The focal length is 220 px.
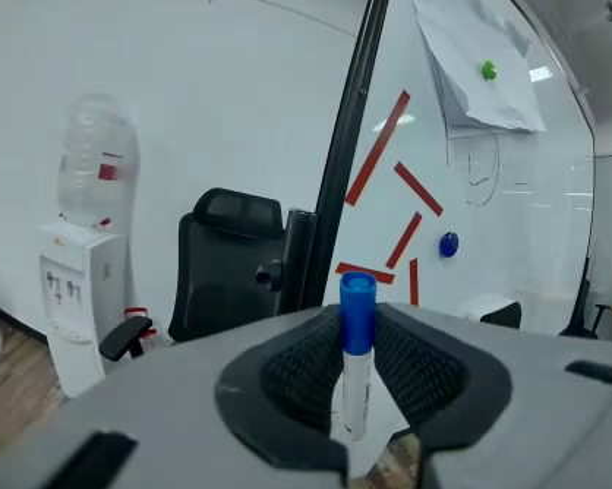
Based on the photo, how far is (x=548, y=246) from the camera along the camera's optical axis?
0.320 m

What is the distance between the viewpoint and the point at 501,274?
27.0 cm

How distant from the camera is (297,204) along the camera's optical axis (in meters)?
1.071

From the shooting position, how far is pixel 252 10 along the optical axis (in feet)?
2.549

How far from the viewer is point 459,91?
14.9 centimetres

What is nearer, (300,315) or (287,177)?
(300,315)

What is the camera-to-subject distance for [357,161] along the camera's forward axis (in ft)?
0.575

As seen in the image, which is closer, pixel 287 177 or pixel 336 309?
pixel 336 309

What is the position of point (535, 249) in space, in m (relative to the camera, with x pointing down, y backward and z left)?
(0.035, -0.297, -0.440)

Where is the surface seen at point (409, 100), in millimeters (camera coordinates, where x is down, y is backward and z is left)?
(-141, -171, -98)

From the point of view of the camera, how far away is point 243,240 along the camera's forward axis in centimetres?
90.5

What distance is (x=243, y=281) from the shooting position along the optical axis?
93.0 centimetres

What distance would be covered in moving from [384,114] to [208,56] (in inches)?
44.98

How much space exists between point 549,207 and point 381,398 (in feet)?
1.641

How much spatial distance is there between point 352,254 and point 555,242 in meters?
0.567

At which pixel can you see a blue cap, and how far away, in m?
(355, 347), 0.122 m

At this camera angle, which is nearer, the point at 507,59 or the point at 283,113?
the point at 507,59

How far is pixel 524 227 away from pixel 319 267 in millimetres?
373
